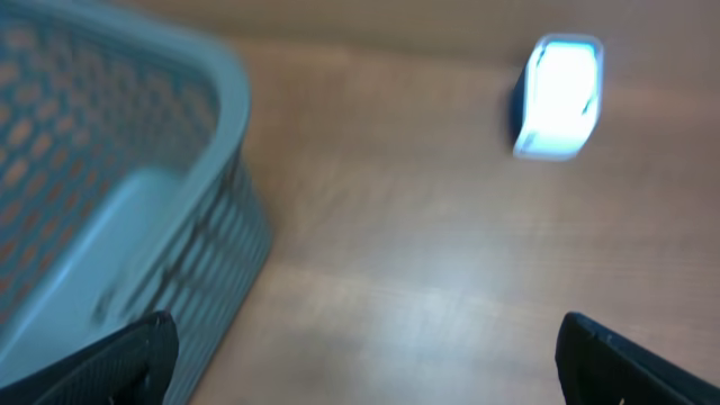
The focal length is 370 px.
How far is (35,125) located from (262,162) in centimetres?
25.0

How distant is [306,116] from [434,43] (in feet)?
0.78

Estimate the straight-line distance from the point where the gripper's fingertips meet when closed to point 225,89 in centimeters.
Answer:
19.3

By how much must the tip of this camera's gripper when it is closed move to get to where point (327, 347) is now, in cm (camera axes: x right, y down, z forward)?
(-3.8, 13.7, 33.8)

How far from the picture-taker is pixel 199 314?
12.27 inches

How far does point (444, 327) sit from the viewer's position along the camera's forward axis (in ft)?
1.44

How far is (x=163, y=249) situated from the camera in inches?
7.60

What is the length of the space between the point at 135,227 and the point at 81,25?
0.27 m

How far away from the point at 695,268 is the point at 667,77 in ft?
0.99

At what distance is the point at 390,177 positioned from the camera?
0.52m

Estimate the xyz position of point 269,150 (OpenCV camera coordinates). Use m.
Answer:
(-0.135, -0.079, 0.540)

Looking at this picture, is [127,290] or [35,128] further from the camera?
[35,128]

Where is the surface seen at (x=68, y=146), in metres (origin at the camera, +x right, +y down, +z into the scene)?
(-0.328, -0.063, 0.405)

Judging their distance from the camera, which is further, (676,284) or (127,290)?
(676,284)

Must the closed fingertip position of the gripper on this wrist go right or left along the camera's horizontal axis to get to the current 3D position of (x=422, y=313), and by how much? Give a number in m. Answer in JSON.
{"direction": "right", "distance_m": 0.076}

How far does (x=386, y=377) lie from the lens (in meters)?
0.42

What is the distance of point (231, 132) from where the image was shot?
0.22 meters

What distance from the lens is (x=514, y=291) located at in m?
0.45

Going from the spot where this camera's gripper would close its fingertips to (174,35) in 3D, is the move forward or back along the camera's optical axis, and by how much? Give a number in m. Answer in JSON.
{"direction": "forward", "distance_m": 0.157}

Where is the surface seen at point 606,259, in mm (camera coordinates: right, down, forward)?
(316, 72, 466)

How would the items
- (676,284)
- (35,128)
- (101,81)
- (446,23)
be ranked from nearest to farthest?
(101,81) < (35,128) < (676,284) < (446,23)

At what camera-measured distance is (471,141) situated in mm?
537

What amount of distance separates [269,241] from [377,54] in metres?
0.36

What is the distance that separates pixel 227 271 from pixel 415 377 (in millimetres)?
245

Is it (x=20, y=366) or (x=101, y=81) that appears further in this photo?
(x=20, y=366)

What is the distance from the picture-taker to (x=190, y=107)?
306 millimetres

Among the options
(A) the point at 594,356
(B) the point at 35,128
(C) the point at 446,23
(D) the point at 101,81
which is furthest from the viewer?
(C) the point at 446,23
